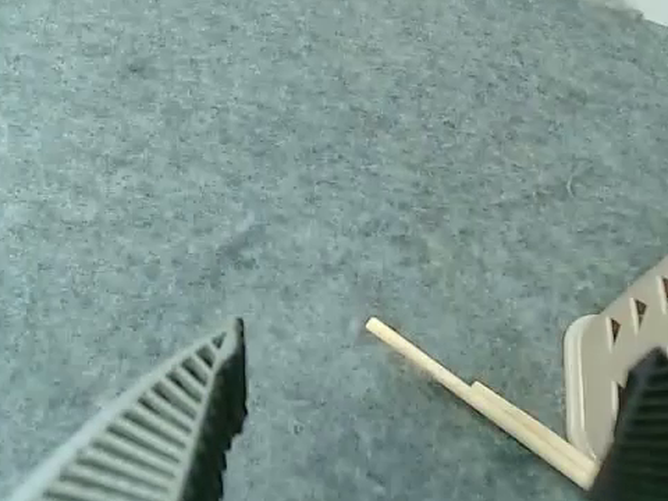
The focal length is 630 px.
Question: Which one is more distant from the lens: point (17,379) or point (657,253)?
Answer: Point (657,253)

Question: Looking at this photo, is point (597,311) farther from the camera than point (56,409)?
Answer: Yes

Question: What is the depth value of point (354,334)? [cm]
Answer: 23.9 centimeters

